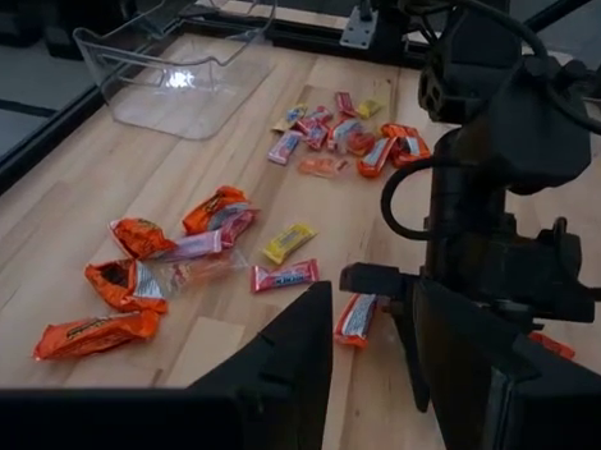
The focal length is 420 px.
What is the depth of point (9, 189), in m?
0.433
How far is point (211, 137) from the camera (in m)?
0.524
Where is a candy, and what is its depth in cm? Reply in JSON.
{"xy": [299, 274], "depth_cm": 37.9}
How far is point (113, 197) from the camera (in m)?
0.439
